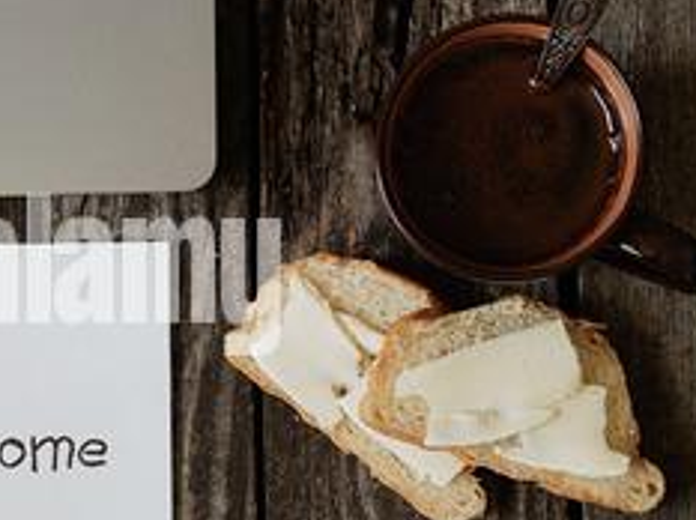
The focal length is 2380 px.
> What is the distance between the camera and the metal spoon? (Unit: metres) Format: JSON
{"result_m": 0.794}
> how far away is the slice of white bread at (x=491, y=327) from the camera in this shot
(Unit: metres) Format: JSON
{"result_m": 0.825}
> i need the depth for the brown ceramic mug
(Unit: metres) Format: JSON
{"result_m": 0.816}
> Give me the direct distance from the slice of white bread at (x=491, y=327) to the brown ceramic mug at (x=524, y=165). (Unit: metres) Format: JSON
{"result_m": 0.057}
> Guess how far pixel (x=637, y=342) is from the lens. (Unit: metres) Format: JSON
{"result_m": 0.845}
